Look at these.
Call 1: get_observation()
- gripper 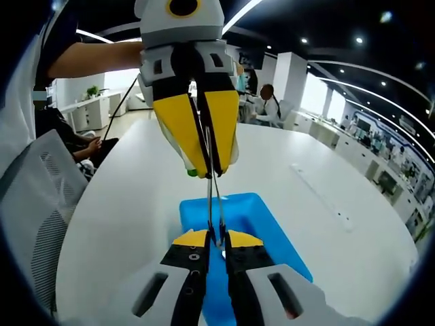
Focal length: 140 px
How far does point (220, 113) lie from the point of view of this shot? Approximately 7.4 cm.
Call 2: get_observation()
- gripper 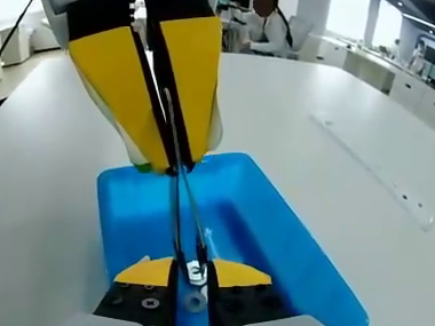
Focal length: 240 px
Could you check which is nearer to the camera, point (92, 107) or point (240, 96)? Point (92, 107).
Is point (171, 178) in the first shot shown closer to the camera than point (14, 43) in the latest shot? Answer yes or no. Yes.
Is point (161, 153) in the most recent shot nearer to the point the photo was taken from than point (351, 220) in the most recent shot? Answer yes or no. Yes.
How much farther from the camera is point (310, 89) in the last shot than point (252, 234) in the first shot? 35.9 cm.
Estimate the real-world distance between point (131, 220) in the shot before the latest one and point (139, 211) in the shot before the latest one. Approximately 2.5 cm.
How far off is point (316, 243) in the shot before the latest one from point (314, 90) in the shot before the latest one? Approximately 523.3 cm.
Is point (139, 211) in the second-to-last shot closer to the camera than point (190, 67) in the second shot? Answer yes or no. No.
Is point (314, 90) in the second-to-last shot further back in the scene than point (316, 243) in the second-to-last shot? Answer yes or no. Yes.
